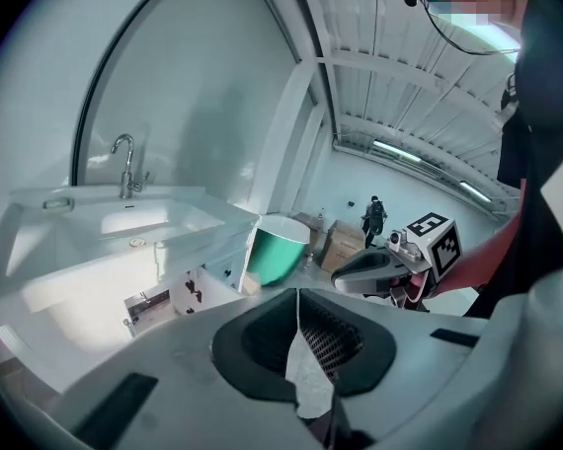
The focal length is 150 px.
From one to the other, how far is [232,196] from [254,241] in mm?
631

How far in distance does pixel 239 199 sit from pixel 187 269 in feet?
3.846

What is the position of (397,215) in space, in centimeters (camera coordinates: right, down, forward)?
(335.8, -23.9, 359.6)

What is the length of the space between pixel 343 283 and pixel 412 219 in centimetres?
494.4

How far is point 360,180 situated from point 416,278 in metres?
4.422

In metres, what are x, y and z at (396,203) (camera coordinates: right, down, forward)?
(3.306, -0.584, 3.555)

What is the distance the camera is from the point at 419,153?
7.692 ft

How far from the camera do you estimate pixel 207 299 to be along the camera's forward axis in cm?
51.9

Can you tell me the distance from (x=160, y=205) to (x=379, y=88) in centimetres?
287.2

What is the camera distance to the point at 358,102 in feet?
6.431

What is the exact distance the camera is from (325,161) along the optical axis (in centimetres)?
364.6

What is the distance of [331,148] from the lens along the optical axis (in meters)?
3.692

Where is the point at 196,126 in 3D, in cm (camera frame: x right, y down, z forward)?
(-55.4, -61.2, 77.1)

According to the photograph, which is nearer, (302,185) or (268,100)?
(268,100)

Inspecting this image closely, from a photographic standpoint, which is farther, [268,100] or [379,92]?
[379,92]

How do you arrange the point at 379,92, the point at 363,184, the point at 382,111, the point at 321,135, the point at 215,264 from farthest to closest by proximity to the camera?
the point at 363,184, the point at 321,135, the point at 382,111, the point at 379,92, the point at 215,264

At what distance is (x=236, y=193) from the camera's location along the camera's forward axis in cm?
144.4

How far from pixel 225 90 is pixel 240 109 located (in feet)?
0.711

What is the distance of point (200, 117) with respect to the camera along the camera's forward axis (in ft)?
2.494

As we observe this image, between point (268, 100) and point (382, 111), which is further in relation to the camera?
point (382, 111)

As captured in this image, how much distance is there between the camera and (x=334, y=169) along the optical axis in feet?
13.075

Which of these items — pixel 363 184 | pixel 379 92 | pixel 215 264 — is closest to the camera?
pixel 215 264

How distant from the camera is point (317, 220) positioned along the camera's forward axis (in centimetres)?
249.2
